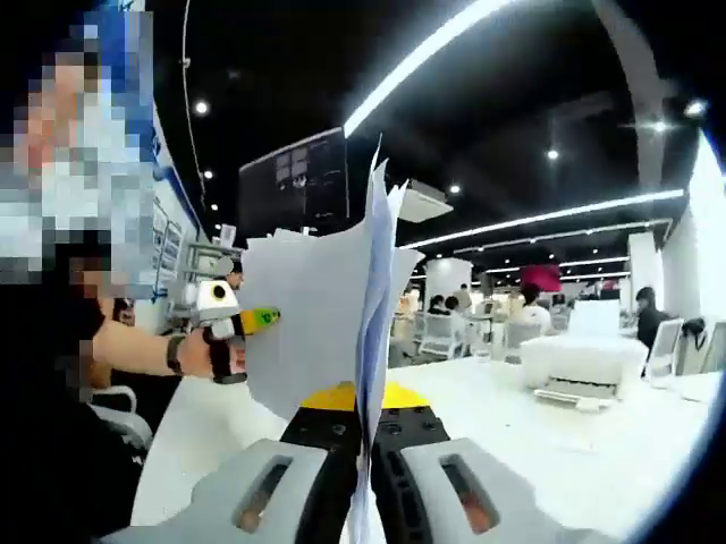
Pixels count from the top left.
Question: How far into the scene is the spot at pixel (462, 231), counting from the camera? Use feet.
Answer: 14.4ft

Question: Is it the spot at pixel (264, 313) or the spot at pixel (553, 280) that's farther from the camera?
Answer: the spot at pixel (553, 280)

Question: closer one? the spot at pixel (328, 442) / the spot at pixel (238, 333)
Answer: the spot at pixel (328, 442)

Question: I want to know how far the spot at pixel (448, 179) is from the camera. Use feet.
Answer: 9.9ft

